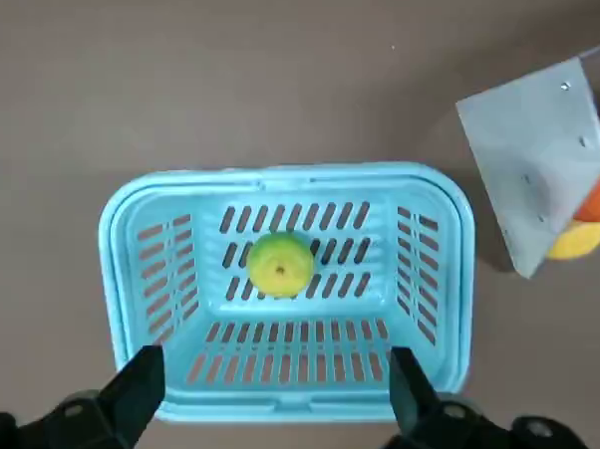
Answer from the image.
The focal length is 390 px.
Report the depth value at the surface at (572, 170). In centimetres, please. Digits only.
31.0
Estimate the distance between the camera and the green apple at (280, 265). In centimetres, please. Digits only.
44.8
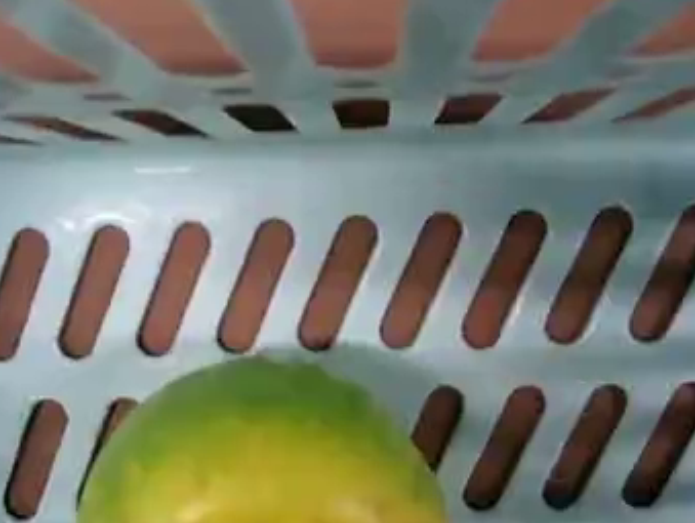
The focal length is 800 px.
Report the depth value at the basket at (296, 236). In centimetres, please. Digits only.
20.9
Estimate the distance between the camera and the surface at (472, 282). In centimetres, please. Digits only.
20.9
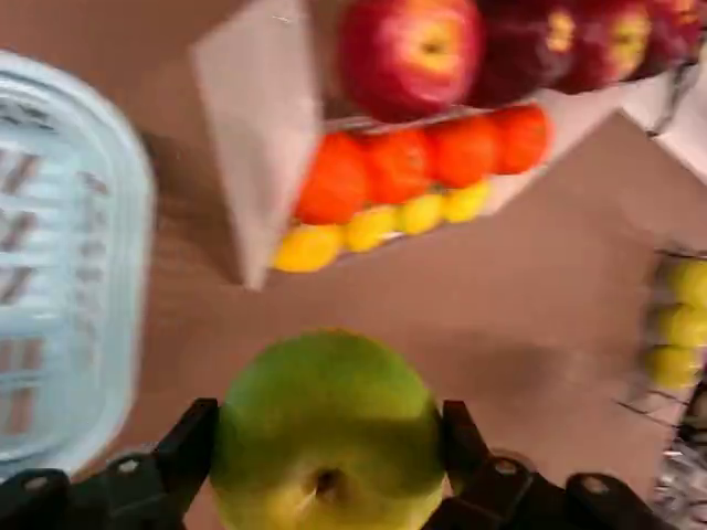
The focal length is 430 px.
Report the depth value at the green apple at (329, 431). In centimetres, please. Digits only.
12.2
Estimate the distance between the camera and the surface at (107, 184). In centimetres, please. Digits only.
24.0
